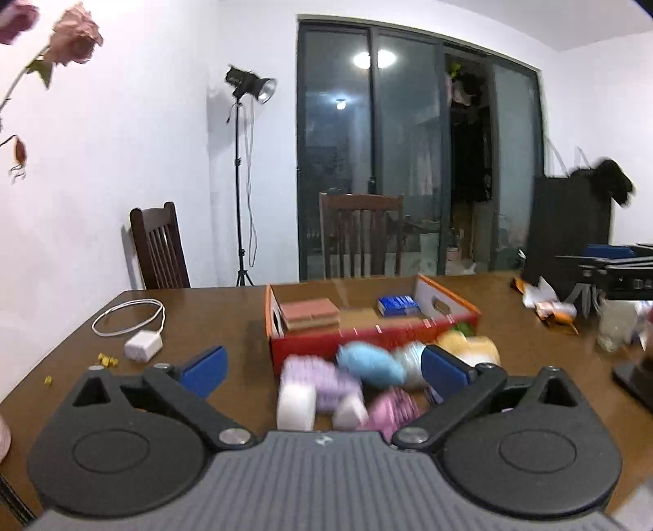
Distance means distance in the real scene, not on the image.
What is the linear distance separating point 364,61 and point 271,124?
909mm

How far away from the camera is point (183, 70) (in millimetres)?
1155

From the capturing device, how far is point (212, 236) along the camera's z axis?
1978 mm

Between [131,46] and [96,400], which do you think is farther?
[131,46]

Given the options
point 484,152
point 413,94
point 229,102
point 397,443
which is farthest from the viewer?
point 484,152

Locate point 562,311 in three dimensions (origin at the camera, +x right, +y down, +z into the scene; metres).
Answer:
(0.505, 0.081, 0.501)

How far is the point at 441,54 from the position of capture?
1892 mm

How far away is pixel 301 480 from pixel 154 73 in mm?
1296

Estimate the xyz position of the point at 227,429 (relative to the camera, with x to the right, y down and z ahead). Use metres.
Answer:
(-0.023, 0.037, 0.062)

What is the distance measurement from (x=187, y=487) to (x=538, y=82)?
3420mm

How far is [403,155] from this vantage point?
2161mm

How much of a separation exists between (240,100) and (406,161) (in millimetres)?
1295

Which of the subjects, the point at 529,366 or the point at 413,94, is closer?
the point at 529,366

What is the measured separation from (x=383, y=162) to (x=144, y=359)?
211.9cm

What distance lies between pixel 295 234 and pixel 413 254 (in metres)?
0.992

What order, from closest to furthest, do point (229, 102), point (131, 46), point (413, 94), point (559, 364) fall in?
point (559, 364) → point (131, 46) → point (229, 102) → point (413, 94)

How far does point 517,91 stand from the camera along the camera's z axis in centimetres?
203.9

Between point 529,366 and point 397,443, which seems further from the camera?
point 529,366

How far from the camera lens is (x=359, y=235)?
1.637 metres

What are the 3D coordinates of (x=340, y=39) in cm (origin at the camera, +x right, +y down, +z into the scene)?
(11.6, -178.2, 183.4)

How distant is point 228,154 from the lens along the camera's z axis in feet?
6.094

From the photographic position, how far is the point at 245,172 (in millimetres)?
1894

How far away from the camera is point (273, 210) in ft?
6.610
